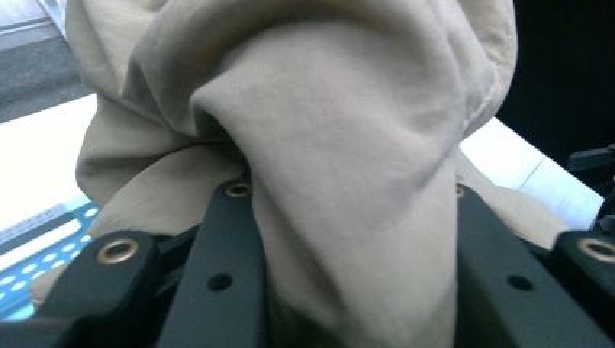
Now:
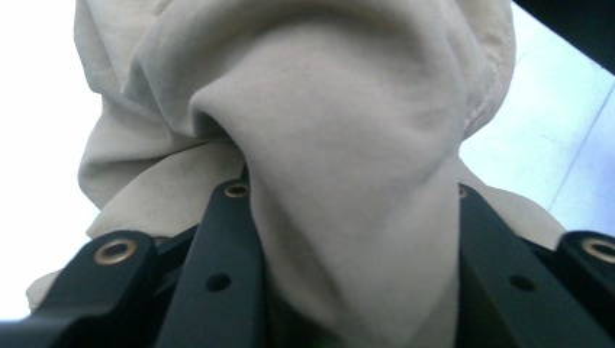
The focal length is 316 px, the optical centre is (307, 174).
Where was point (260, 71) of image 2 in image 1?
moved
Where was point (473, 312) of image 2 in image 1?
on the gripper
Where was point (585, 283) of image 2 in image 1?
on the gripper
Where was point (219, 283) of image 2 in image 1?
on the gripper
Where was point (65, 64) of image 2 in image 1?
hidden
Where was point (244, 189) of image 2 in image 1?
on the gripper
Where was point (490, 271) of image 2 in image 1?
on the gripper
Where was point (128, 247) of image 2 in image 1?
on the gripper
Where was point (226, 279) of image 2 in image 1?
on the gripper
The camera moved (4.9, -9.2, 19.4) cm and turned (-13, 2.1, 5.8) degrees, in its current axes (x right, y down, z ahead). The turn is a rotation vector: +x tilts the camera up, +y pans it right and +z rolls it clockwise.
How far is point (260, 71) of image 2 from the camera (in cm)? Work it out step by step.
In image 1: it moved, so can't triangulate
Depth by eye ≈ 6.2 cm
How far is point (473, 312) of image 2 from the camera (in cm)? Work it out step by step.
In image 1: it moves with the camera, so can't triangulate
Depth by eye ≈ 5.7 cm
